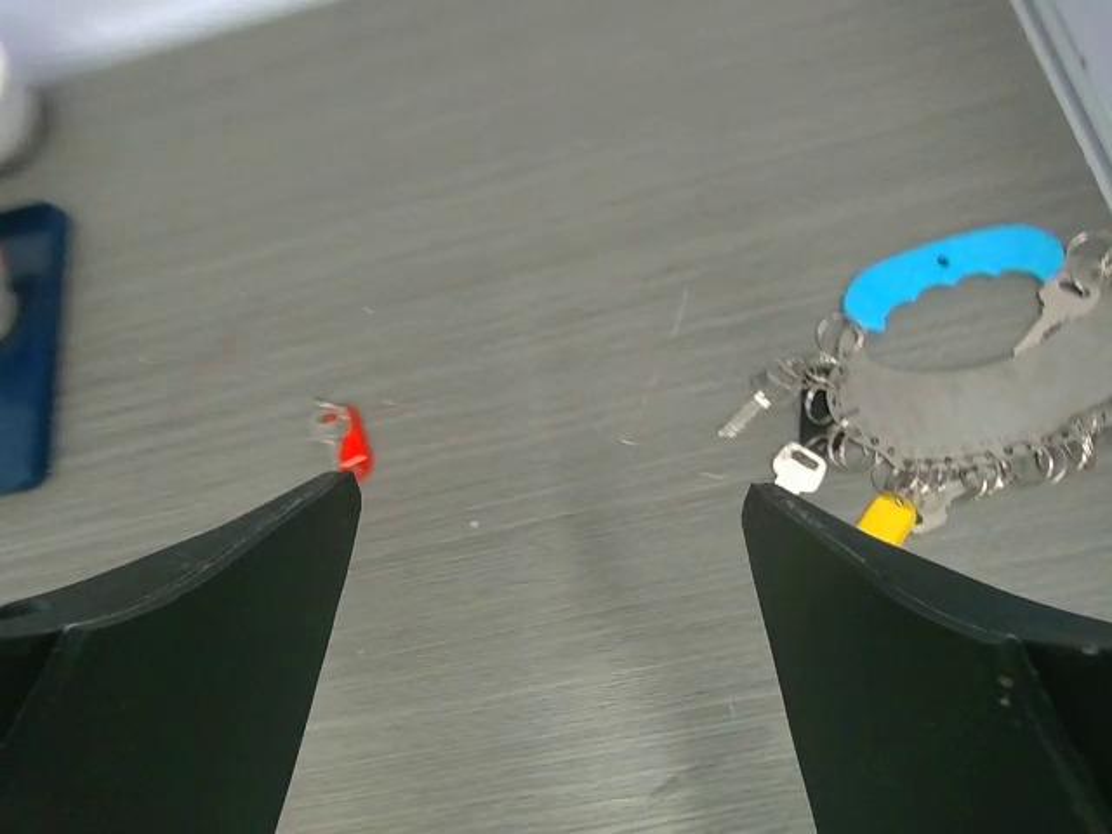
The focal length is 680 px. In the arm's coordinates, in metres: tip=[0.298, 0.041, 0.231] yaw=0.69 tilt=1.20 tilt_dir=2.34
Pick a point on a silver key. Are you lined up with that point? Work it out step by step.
Silver key: pixel (801, 469)
Going straight down, the gripper lands at: (633, 579)
Offset right in the picture ≈ 0.088 m
Offset up in the picture ≈ 0.053 m
Picture right, in the arm's axes = (cos(yaw), sin(yaw)) = (cos(0.69), sin(0.69)) = (0.771, 0.637)
Picture up, in the arm's axes = (-sin(yaw), cos(yaw)) = (-0.637, 0.771)
Move = offset right × picture right + offset up × picture up = 0.088 × (0.771, 0.637) + 0.053 × (-0.637, 0.771) = (0.034, 0.097) m
Goal = tip + move = (0.298, 0.041) + (0.034, 0.097) = (0.332, 0.138) m
Distance to move = √(0.034² + 0.097²) = 0.103 m
Lined up (within 0.02 m)? 0.103 ≥ 0.02, so no
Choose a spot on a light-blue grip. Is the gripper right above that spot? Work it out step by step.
Light-blue grip: pixel (994, 251)
Going straight down, the gripper lands at: (633, 579)
Offset right in the picture ≈ 0.198 m
Offset up in the picture ≈ 0.168 m
Picture right, in the arm's axes = (cos(yaw), sin(yaw)) = (cos(0.69), sin(0.69)) = (0.771, 0.637)
Picture up, in the arm's axes = (-sin(yaw), cos(yaw)) = (-0.637, 0.771)
Move = offset right × picture right + offset up × picture up = 0.198 × (0.771, 0.637) + 0.168 × (-0.637, 0.771) = (0.046, 0.256) m
Goal = tip + move = (0.298, 0.041) + (0.046, 0.256) = (0.344, 0.297) m
Distance to move = √(0.046² + 0.256²) = 0.260 m
Lined up (within 0.02 m)? 0.260 ≥ 0.02, so no
